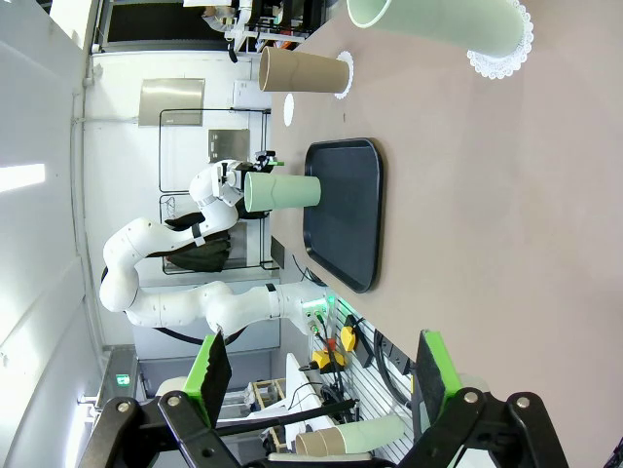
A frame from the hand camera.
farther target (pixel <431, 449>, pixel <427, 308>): Pixel <427, 308>
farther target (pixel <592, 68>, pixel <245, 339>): Pixel <245, 339>
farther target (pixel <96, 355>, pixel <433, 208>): Pixel <96, 355>
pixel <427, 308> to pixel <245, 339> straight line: 439.1 cm
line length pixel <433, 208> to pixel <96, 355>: 490.3 cm
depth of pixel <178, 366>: 461.5 cm
